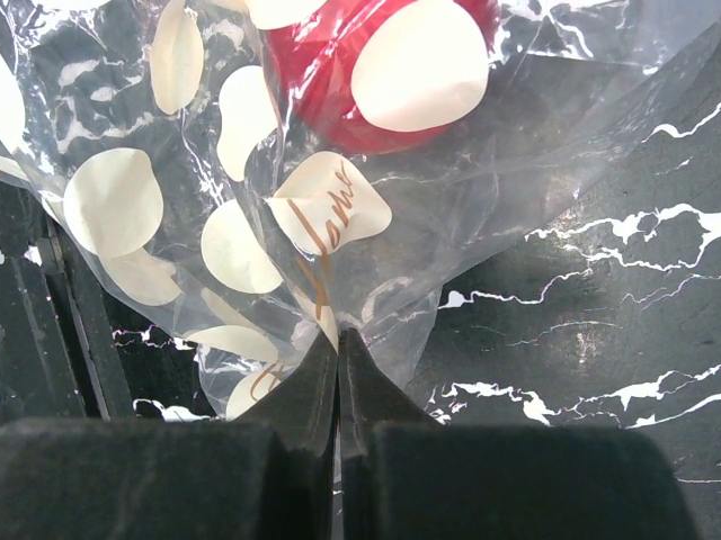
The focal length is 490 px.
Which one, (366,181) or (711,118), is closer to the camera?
(366,181)

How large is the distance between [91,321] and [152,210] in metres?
0.166

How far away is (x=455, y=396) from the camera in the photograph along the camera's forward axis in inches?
8.37

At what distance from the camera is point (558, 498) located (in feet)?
0.102

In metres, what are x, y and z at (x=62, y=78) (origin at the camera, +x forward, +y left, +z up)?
(0.104, 0.065, 0.042)

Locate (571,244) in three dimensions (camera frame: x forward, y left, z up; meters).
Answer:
(0.192, -0.082, 0.010)

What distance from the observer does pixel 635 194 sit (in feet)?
0.602

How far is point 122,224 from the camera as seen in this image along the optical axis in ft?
0.399

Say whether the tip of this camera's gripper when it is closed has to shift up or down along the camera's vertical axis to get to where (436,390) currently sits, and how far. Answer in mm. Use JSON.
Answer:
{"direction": "down", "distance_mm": 32}

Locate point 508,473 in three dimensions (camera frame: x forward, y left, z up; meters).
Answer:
(0.032, -0.010, -0.013)

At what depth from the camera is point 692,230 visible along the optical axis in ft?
0.595

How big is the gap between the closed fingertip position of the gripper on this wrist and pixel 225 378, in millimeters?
101

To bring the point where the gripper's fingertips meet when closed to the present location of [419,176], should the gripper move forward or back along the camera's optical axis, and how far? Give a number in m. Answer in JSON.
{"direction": "back", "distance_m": 0.024}

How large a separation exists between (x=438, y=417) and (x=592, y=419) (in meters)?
0.062

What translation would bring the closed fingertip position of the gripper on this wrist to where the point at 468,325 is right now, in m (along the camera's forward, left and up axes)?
(0.058, -0.052, -0.003)

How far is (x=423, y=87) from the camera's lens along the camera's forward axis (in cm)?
10.1

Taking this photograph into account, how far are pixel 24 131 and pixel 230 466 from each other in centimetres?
10.7

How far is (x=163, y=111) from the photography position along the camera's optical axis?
0.377ft

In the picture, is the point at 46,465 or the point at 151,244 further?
the point at 151,244

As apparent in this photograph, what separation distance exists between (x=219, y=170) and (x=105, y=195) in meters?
0.028

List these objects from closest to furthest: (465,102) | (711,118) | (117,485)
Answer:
(117,485) < (465,102) < (711,118)

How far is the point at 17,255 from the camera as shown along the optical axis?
26.1 centimetres

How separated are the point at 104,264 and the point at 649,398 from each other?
20.0 cm

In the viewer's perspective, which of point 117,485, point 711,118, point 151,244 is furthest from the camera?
point 711,118

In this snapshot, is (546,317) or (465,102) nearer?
(465,102)

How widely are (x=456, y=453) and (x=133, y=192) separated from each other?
0.113 meters

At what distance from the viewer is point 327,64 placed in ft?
0.333
